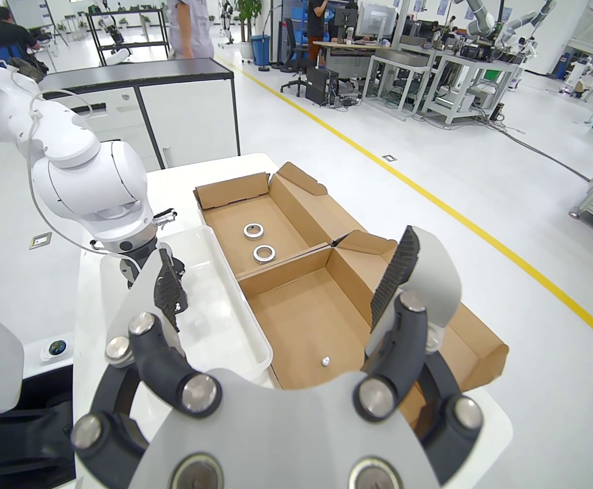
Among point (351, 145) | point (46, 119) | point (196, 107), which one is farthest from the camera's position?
point (351, 145)

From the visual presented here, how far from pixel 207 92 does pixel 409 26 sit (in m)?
4.573

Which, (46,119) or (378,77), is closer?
(46,119)

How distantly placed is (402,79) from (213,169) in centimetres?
430.5

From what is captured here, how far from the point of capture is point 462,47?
2.754 m

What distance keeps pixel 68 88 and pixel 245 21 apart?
245.88 inches

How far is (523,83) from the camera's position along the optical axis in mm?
5392

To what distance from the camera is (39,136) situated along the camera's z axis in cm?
22.1

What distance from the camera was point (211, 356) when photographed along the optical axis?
398 mm

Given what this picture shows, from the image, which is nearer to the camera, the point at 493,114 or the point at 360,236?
the point at 360,236

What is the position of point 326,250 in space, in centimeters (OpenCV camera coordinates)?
(6.0, 1.3, 50.6)

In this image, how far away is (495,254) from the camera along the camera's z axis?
61.87 inches

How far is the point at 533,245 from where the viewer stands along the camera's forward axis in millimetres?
1659

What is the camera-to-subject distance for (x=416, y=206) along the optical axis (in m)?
1.871

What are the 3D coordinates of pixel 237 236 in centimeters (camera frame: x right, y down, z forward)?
(-15.3, -1.8, 58.5)

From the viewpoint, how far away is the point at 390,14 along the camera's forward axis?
329.6 centimetres

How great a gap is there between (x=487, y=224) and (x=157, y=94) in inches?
89.27
